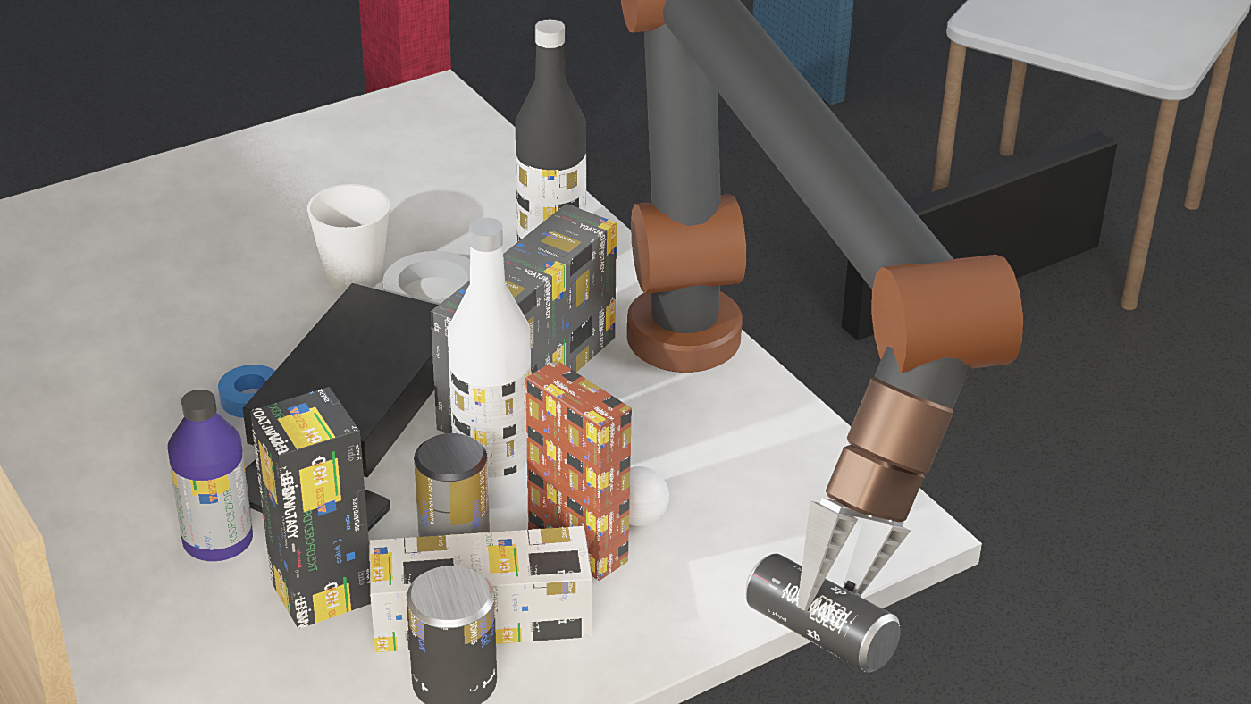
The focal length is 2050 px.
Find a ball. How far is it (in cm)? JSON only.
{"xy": [646, 496], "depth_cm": 192.5}
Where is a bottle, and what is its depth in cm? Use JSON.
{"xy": [491, 366], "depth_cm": 187.2}
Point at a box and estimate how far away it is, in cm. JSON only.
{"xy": [579, 462], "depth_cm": 183.6}
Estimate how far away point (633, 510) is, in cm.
192.7
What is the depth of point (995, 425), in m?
3.425
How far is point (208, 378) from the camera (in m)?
2.131
